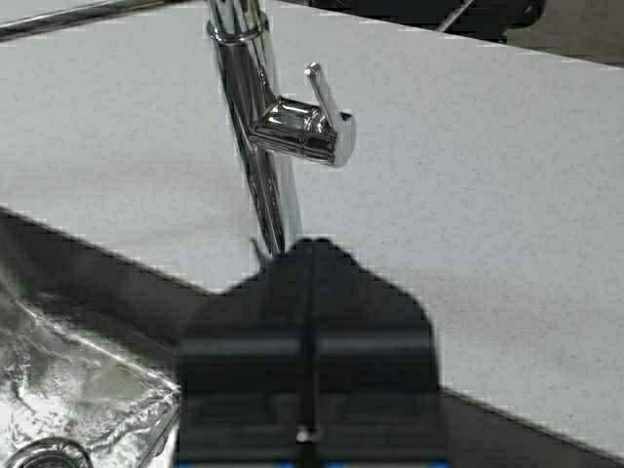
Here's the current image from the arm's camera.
Question: Point x=66, y=182 and point x=340, y=36: how much farther off is the second one?
Answer: About 13.8 cm

Question: Can the camera see the faucet stem right now? (Y/N)
Answer: Y

